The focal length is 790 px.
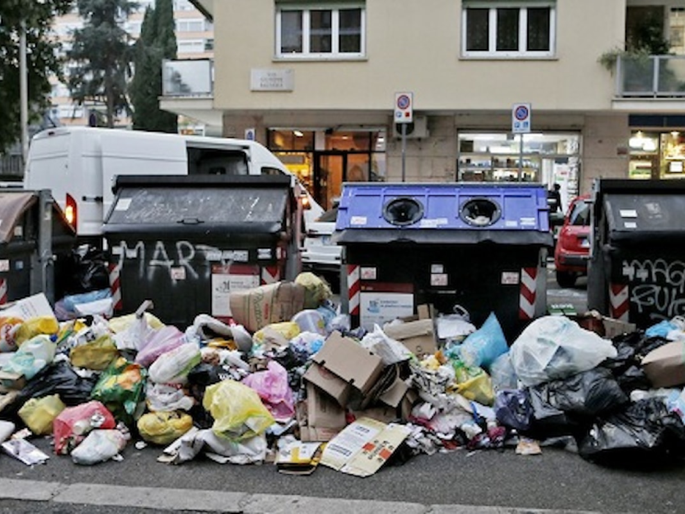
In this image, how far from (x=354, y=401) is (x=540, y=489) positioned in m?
1.27

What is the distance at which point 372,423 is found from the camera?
475 cm

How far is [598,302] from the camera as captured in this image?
22.0 feet

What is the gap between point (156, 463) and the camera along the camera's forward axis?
14.9 ft

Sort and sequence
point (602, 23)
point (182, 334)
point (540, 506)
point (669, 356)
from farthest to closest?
point (602, 23)
point (182, 334)
point (669, 356)
point (540, 506)

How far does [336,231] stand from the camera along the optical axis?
661 centimetres

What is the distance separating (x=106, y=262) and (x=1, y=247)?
156 cm

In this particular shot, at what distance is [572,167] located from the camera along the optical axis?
19.1 metres

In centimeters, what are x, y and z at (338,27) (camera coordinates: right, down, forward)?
(-9, -550, 1903)

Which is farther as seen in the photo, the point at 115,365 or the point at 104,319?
the point at 104,319

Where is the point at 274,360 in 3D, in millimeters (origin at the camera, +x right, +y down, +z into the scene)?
(-461, 698, 5389)

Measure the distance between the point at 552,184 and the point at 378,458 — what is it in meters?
15.8

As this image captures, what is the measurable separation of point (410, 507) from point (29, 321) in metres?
3.48

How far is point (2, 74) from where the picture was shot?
2008 cm

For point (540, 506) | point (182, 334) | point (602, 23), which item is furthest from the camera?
point (602, 23)

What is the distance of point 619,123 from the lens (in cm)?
1877

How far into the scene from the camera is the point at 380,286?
21.3 ft

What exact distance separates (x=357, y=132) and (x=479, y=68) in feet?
11.2

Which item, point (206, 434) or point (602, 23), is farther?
point (602, 23)

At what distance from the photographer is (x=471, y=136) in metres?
19.4

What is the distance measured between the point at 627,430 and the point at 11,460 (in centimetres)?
351

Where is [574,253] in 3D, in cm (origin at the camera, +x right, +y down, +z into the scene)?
(326, -5, 1109)
